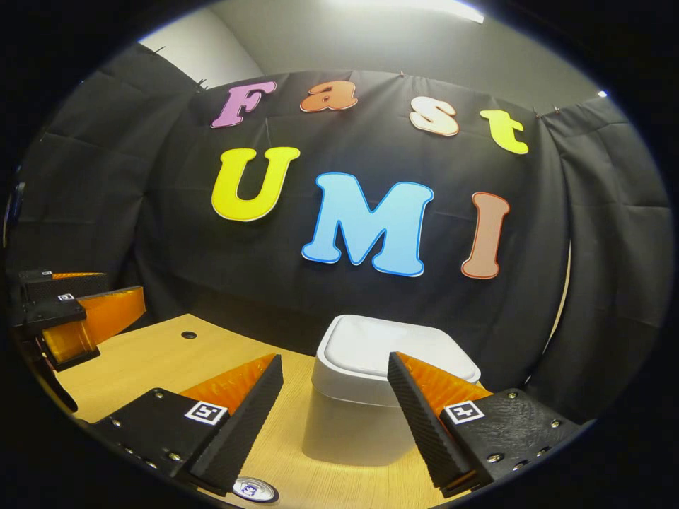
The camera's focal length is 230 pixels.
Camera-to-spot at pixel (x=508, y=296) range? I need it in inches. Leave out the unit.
23.4
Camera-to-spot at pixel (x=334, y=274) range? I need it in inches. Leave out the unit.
25.3
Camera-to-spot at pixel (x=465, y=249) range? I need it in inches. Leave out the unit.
23.8
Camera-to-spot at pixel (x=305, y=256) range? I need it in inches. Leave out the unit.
25.5
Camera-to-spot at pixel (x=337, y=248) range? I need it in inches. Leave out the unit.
24.9
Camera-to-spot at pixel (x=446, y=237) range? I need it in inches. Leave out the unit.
23.9
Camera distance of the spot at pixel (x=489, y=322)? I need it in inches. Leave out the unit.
23.8
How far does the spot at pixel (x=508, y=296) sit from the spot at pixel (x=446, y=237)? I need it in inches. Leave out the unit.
13.2
